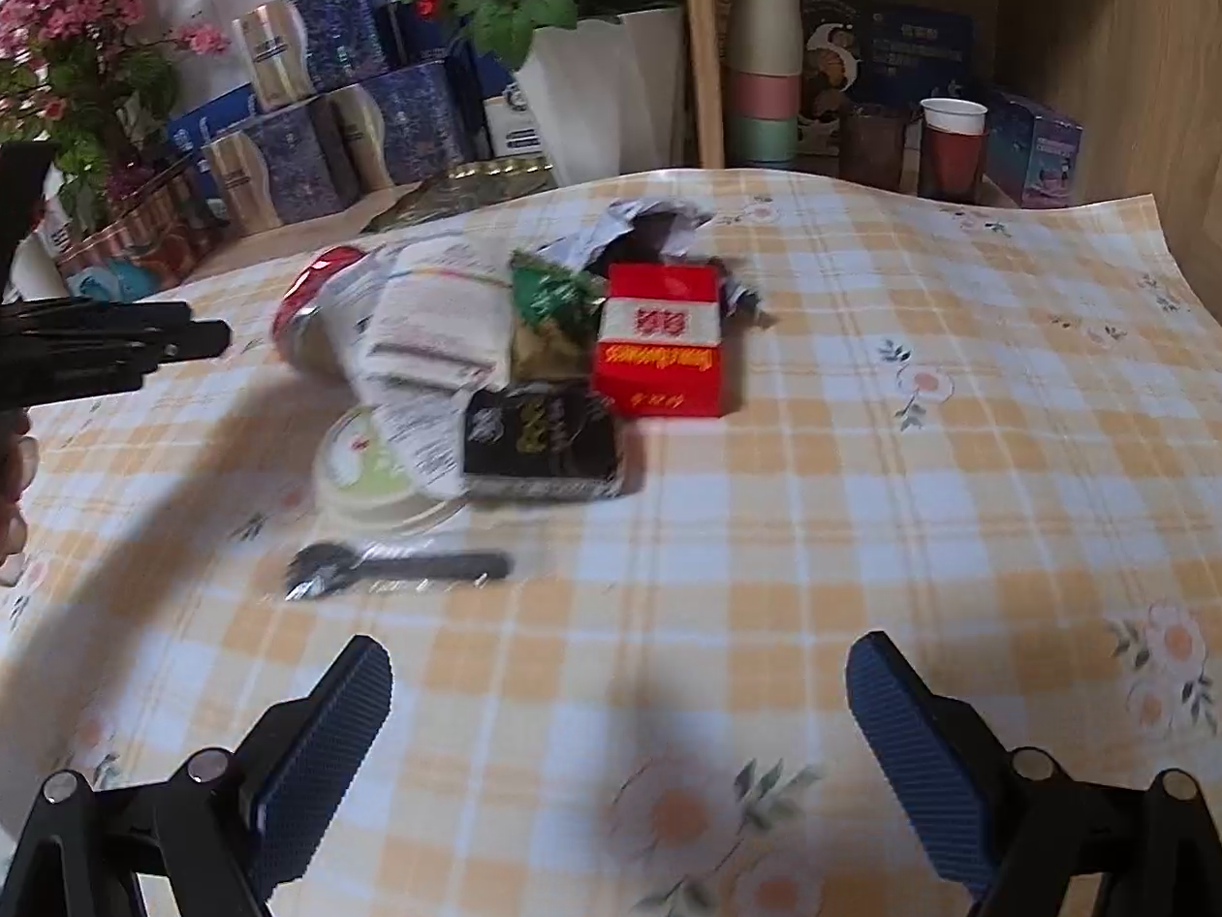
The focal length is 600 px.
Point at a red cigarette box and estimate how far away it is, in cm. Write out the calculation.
Position in the image: (660, 332)
Edge pixels: (599, 340), (721, 340)
Size in pixels = 721 − 599 = 122 px
Actual size ≈ 5.7 cm
Distance from the camera = focal length × actual size / size in pixels = 600 × 5.7 / 122 = 28.0 cm
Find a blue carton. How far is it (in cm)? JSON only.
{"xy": [1032, 149], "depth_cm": 44.7}
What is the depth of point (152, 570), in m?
0.24
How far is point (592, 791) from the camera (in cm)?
16.6
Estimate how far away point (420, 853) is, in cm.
15.4
